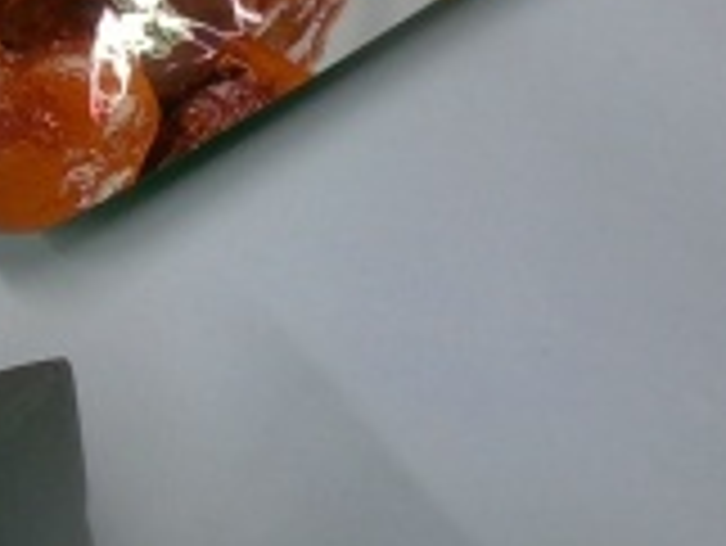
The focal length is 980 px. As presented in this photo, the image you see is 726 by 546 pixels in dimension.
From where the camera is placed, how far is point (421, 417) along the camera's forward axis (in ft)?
0.396

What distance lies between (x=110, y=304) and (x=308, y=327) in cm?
2.8

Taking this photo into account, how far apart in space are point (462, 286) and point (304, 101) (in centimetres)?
3.9

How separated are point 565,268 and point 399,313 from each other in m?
0.023

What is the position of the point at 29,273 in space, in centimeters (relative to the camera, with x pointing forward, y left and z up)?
(14.1, 4.6, 0.0)

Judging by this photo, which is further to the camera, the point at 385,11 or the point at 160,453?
the point at 385,11

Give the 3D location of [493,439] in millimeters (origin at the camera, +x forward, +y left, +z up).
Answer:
(118, -16, -20)

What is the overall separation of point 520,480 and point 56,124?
8.3cm

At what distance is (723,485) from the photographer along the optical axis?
4.33 inches

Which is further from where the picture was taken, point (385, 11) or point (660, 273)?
point (385, 11)

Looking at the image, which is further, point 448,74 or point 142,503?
point 448,74

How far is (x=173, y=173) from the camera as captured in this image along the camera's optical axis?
14.5 cm

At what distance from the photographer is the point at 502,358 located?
0.123 m

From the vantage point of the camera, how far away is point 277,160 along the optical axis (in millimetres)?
144

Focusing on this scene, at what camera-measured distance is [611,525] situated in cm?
11.0

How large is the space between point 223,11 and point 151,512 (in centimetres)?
7.4

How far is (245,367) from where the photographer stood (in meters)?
0.128

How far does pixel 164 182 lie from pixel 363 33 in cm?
3.6

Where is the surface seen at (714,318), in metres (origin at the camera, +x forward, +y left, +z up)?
(0.121, -0.045, -0.006)

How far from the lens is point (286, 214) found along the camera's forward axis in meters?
0.139

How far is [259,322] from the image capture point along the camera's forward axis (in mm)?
131
